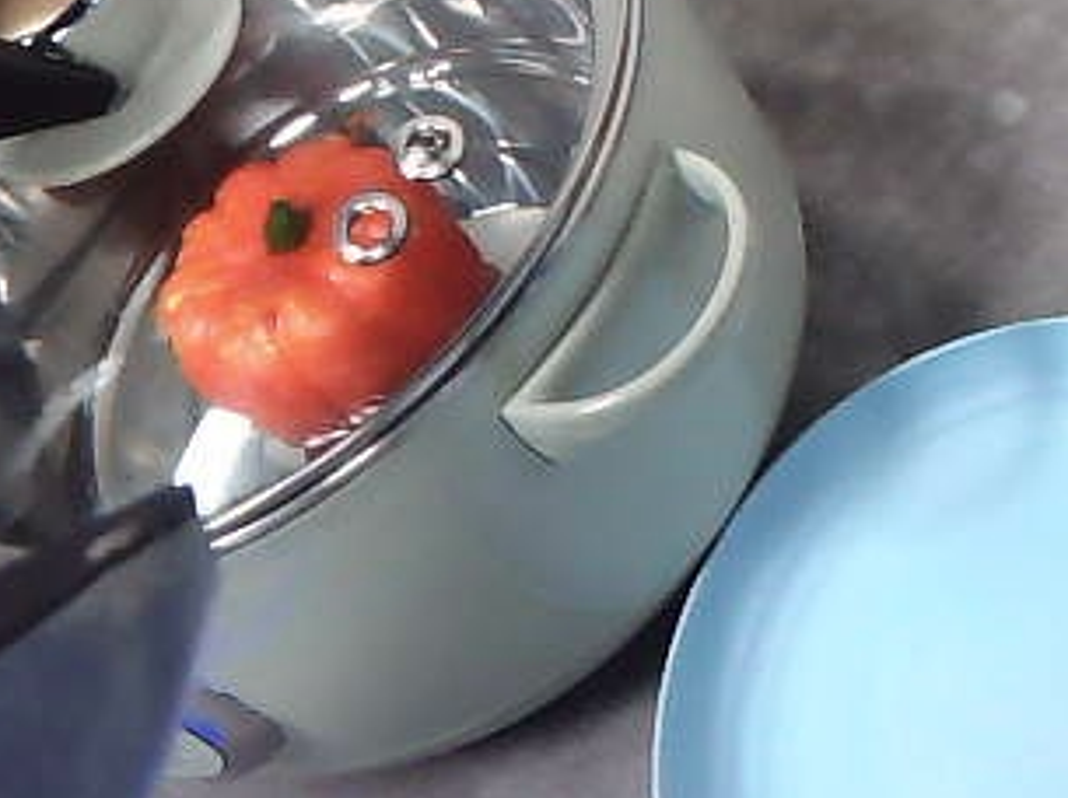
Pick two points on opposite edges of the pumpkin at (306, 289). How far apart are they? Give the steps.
True size: about 7.4 cm
Endpoints: (202, 394), (412, 184)
Apparent size = sqrt((412 - 202)^2 + (394 - 184)^2) = 297 px
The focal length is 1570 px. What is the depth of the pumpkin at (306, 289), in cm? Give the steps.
Depth = focal length * true size / apparent size = 1570 * 7.4 / 297 = 39.1 cm
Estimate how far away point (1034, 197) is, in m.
0.456
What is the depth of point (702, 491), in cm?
38.0
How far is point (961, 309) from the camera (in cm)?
44.3
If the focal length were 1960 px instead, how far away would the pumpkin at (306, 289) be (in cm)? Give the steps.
Depth = focal length * true size / apparent size = 1960 * 7.4 / 297 = 48.8 cm
